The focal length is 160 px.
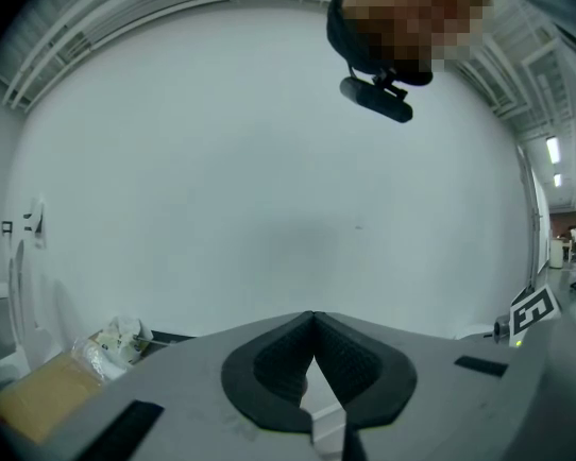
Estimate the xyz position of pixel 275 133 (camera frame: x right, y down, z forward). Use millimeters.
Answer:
(-43, -304, 463)

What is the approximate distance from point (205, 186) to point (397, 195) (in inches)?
24.53

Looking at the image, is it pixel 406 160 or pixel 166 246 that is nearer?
pixel 166 246

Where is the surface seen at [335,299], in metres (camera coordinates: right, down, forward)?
(0.141, 0.209, 0.447)

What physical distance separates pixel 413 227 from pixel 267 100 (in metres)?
0.686

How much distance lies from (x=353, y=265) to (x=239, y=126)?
1.840 feet

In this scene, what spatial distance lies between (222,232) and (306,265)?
25.4cm

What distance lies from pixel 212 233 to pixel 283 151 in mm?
316

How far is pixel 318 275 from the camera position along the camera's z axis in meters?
0.447

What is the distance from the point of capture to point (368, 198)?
0.469m

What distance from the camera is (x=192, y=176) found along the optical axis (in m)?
0.442

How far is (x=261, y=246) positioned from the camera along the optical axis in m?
0.443

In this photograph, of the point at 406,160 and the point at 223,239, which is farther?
the point at 406,160

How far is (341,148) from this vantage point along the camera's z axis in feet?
1.551

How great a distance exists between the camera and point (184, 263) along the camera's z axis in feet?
1.405

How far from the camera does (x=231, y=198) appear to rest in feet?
1.461

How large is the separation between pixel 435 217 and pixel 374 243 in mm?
327

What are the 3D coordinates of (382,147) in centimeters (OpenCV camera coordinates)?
(33.2, -30.8, 48.4)

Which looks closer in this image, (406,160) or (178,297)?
(178,297)

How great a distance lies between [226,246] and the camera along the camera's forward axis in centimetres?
43.8

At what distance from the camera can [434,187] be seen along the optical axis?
494 millimetres
